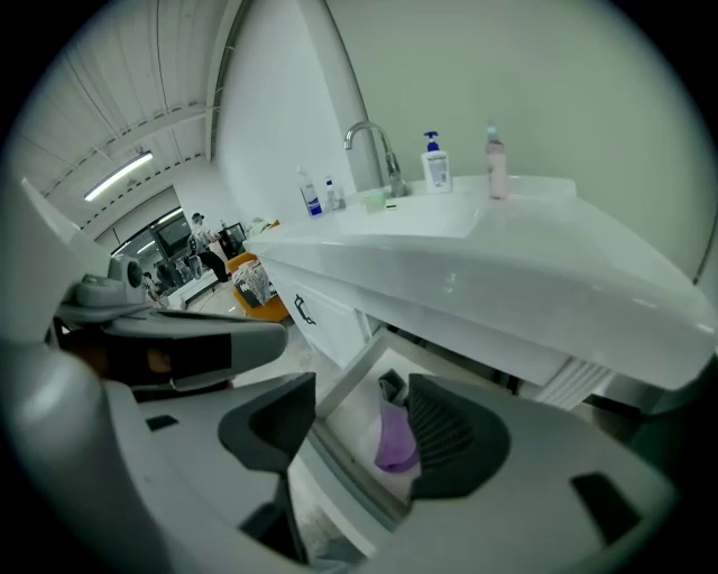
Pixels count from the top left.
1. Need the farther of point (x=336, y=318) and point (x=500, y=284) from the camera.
For point (x=336, y=318) versus point (x=500, y=284), the deeper object is point (x=336, y=318).
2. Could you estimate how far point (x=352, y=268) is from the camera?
The camera's distance to point (x=352, y=268) comes out to 6.3 inches.
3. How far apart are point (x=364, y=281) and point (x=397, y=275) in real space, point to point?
Straight-line distance, point (x=364, y=281) to point (x=397, y=275): 1.7 inches.
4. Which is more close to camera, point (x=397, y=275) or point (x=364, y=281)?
Of point (x=364, y=281) and point (x=397, y=275), the one nearer the lens is point (x=397, y=275).
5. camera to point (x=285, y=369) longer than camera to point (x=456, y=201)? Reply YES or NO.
YES.
